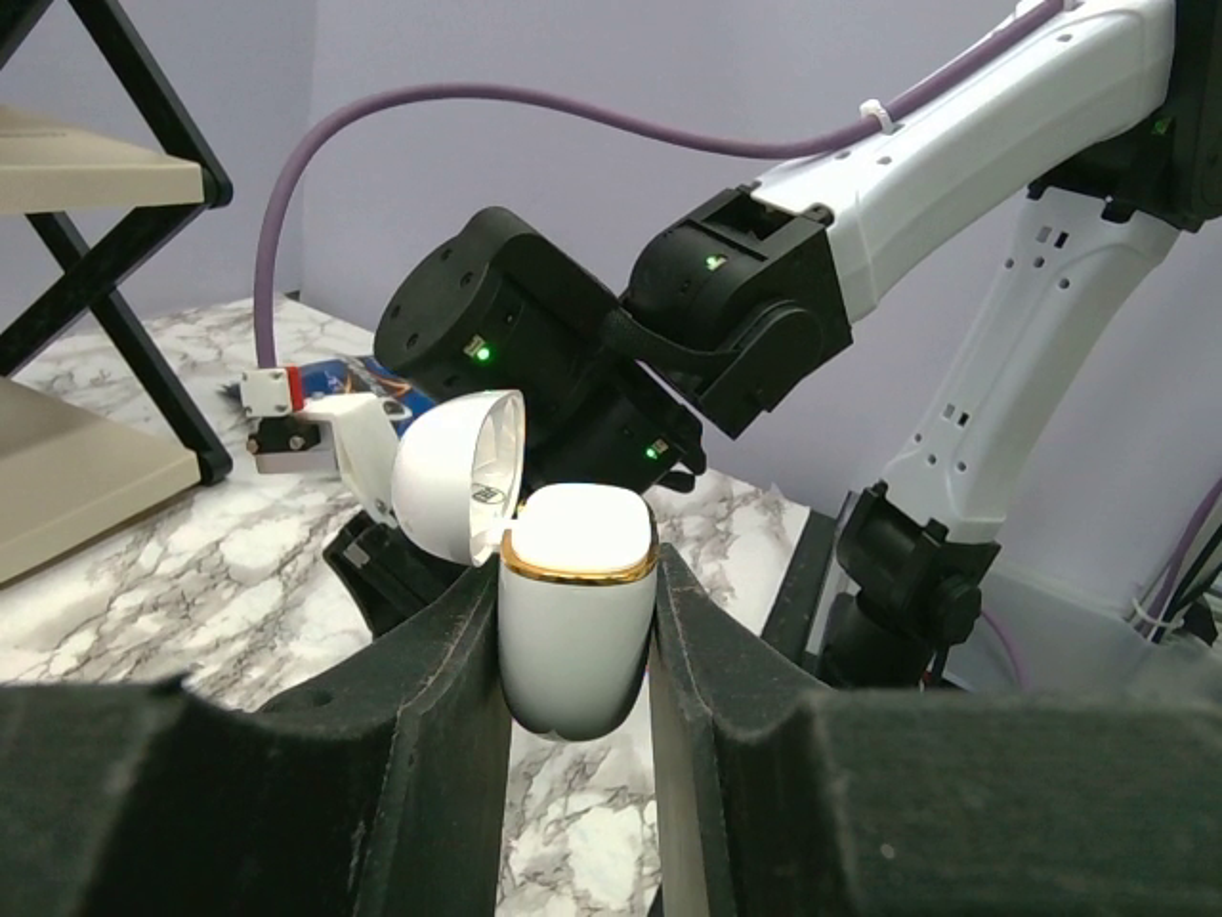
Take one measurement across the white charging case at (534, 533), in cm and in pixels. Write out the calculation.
Physical size: about 5.7 cm
Edges: (454, 399), (633, 699)
Size in pixels = sqrt((633 - 454)^2 + (699 - 399)^2) = 349 px
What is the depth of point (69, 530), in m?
0.45
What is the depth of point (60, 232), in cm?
53.6
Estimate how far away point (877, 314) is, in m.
0.73
